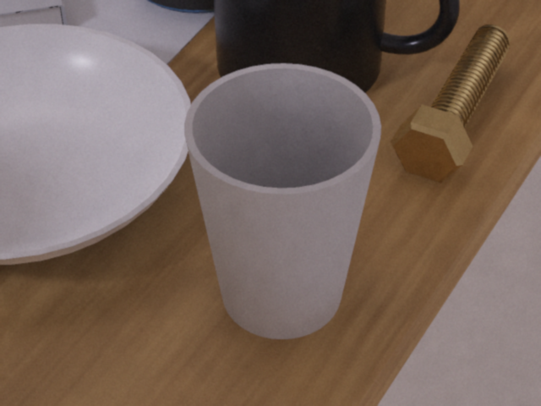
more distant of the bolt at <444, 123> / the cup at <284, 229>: the bolt
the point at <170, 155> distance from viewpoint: 526 mm
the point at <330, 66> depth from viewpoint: 562 mm
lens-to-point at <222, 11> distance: 564 mm
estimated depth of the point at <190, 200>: 538 mm
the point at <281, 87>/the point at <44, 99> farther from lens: the point at <44, 99>
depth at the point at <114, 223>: 480 mm
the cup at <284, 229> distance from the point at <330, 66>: 163 mm
